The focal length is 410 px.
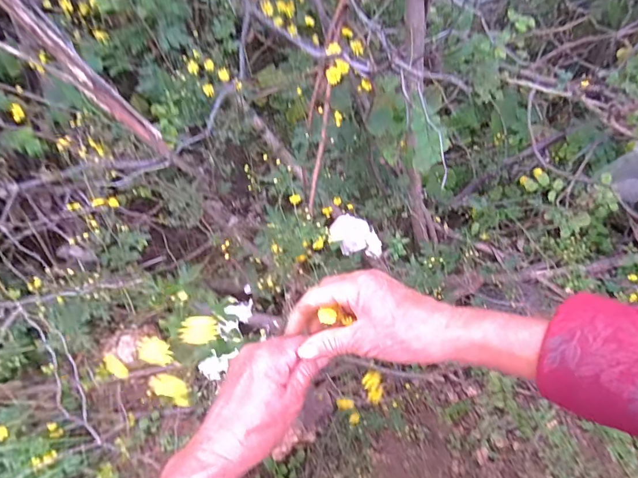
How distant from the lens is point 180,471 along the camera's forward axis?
285 mm

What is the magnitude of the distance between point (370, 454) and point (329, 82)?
50.3 cm

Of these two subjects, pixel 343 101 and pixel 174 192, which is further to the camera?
pixel 343 101

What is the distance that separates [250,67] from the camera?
62.8cm

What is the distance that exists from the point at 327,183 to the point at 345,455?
40.2cm

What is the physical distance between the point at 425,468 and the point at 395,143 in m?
0.457

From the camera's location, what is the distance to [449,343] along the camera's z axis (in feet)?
0.888

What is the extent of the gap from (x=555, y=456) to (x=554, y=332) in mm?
456

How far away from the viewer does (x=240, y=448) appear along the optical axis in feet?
0.959

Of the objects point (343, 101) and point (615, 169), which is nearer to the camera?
point (343, 101)

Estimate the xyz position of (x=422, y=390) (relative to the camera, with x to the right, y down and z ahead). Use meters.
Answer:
(0.161, 0.236, 0.617)

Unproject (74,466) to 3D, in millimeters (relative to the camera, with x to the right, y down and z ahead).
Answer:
(-292, 275, 519)

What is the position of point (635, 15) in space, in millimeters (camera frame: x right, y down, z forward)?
(601, -425, 717)

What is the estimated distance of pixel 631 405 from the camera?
218 mm

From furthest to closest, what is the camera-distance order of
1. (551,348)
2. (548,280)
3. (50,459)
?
(548,280), (50,459), (551,348)

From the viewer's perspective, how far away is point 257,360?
316 mm

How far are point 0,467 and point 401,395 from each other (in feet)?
1.680

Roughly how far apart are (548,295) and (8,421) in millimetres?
786

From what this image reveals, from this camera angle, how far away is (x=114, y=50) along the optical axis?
61.8cm

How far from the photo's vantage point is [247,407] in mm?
304

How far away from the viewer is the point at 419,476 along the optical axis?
0.554 m

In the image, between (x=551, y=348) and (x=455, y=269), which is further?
(x=455, y=269)

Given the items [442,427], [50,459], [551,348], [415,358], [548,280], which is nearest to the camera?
[551,348]
